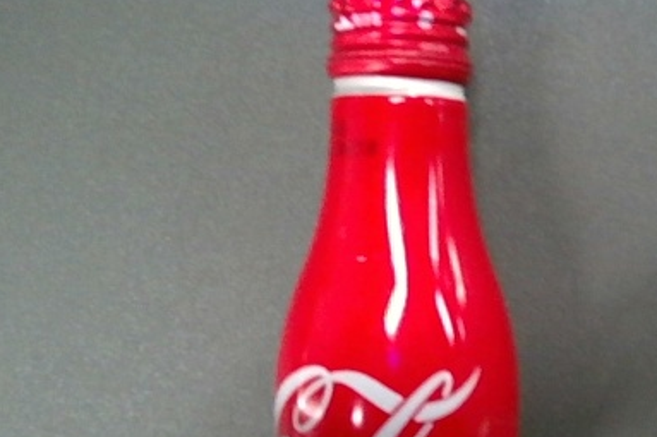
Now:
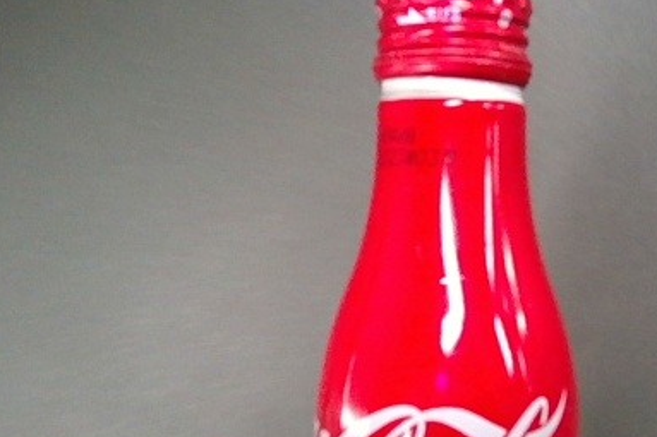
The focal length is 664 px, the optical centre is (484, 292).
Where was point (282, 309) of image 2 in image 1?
[44, 272]
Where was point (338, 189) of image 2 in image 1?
[96, 107]
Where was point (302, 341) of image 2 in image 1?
[77, 312]
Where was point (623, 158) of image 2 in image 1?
hidden
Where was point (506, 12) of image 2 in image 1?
moved
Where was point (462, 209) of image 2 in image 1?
moved
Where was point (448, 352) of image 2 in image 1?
moved
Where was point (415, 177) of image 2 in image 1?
moved
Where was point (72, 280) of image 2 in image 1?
out of view
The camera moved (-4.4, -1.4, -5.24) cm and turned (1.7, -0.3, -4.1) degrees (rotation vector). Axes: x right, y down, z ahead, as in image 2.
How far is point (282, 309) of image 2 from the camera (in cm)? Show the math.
Same point in image 1: (44, 272)
Lens distortion: small
Corrected for the turn = (44, 272) rotated by (-1.7, 0.3, 4.1) degrees = (51, 261)
Disparity in x = 51 - 282 = -231 px
Pixels from centre = 51 - 484 = -433 px
Depth = (focal length × move right - pixels from centre × move ahead) / disparity = (664 × (-4.4) - (-433) × (-5.24)) / (-231) = (-2921.6 - 2268.92) / (-231) = -5190.52 / (-231) = 22.5 cm
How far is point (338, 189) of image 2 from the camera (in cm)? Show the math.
Same point in image 1: (96, 107)
Lens distortion: small
Corrected for the turn = (96, 107) rotated by (-1.7, 0.3, 4.1) degrees = (117, 102)
Disparity in x = 117 - 338 = -221 px
Pixels from centre = 117 - 484 = -367 px
Depth = (focal length × move right - pixels from centre × move ahead) / disparity = (664 × (-4.4) - (-367) × (-5.24)) / (-221) = (-2921.6 - 1923.08) / (-221) = -4844.68 / (-221) = 21.9 cm
